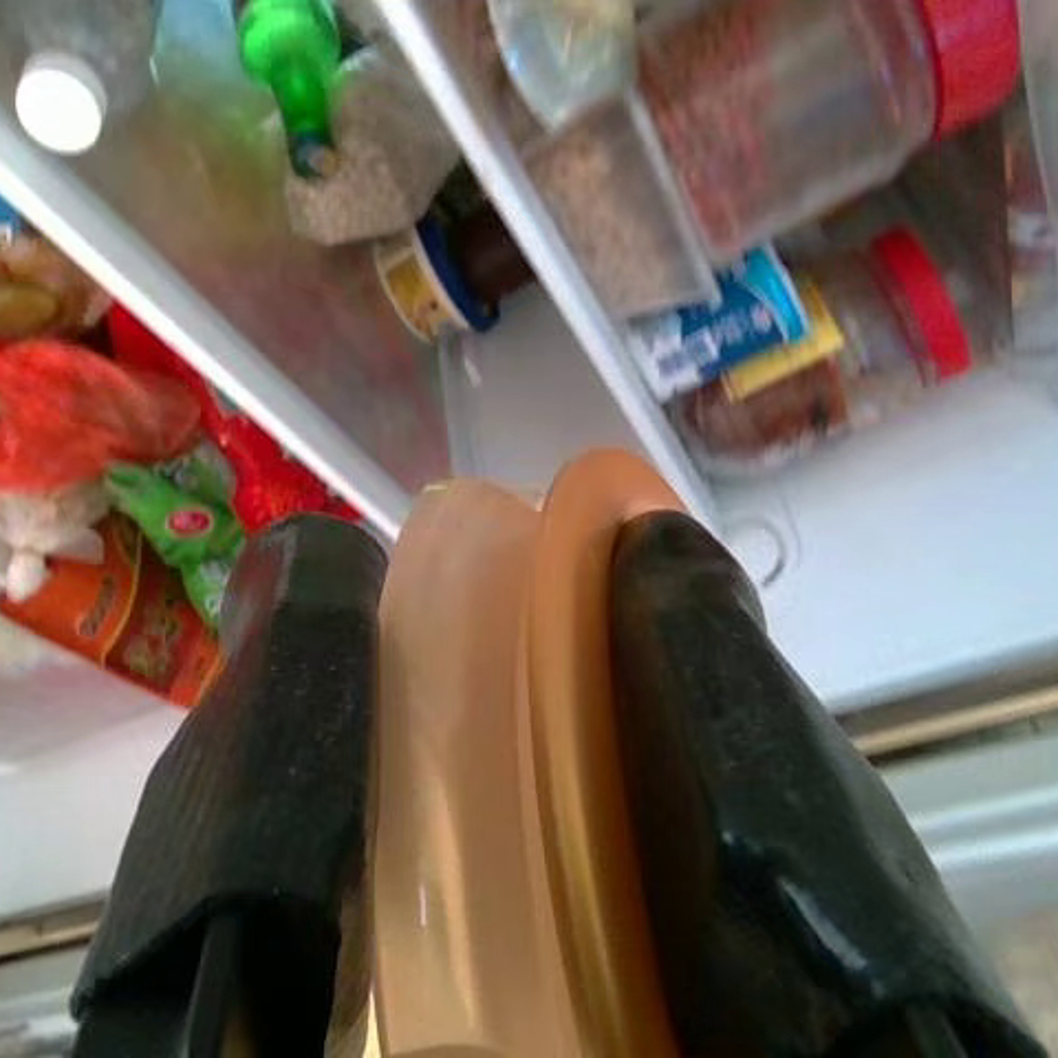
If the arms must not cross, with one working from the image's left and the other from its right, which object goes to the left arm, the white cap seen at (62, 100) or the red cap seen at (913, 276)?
the white cap
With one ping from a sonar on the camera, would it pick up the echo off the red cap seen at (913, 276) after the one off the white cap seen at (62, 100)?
yes
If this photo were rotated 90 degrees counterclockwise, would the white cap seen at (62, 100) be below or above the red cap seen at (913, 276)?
below
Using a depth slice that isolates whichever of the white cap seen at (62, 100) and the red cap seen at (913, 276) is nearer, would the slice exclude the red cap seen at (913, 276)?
yes
